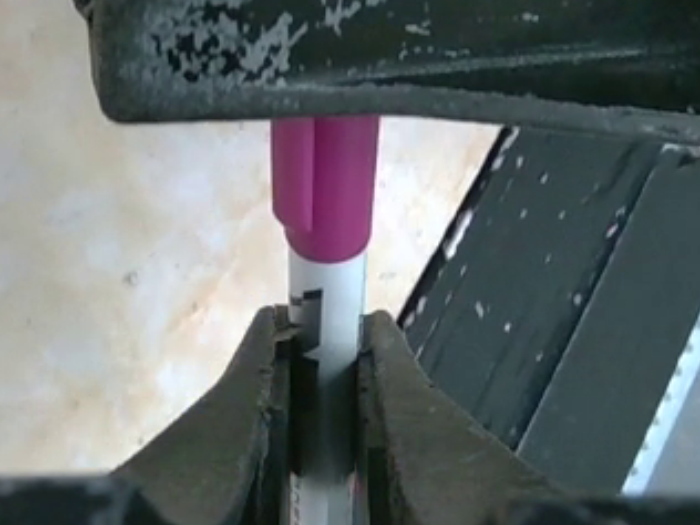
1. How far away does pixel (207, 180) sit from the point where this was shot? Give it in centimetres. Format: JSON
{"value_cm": 26.8}
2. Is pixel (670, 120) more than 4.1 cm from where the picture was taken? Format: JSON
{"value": true}
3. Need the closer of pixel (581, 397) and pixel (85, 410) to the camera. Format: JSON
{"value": "pixel (85, 410)"}
